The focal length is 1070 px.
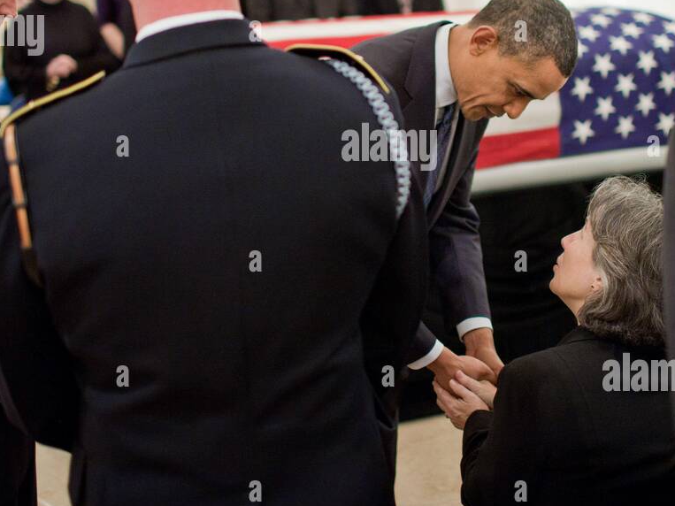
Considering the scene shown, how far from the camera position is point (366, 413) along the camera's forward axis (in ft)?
4.68

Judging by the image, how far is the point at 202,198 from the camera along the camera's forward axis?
4.06 feet

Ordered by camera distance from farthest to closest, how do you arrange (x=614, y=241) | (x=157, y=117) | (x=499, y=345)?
(x=499, y=345)
(x=614, y=241)
(x=157, y=117)

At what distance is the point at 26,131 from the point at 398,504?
2.27 m

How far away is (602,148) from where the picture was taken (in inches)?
179

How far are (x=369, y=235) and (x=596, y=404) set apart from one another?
1.91 ft

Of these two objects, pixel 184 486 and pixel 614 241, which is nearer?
pixel 184 486

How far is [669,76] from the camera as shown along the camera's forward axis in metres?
4.61

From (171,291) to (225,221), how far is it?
0.34ft

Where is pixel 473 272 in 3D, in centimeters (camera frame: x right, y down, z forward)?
(32, 5, 254)

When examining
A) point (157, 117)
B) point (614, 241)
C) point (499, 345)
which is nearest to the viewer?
point (157, 117)

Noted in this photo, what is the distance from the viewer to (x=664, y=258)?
4.10ft

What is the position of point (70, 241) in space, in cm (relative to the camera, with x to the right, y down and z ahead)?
(-30, -1, 123)

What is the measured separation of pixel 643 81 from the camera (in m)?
4.56

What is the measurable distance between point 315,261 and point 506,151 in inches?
122

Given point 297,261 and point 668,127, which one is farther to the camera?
point 668,127

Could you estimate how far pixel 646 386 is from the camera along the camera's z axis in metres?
1.71

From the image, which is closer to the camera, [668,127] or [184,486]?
[184,486]

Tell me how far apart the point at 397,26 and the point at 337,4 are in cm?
208

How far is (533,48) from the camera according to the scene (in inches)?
88.8

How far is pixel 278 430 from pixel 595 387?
604mm

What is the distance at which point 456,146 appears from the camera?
97.6 inches

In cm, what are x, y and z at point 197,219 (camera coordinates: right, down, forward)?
(-16, -4, 124)
